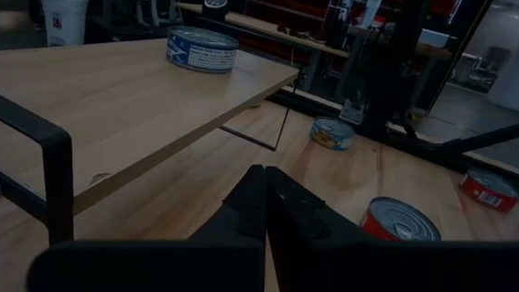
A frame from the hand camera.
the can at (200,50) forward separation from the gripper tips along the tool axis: 238 mm
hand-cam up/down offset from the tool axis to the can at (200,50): Up by 26 mm
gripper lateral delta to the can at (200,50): Left by 55 mm
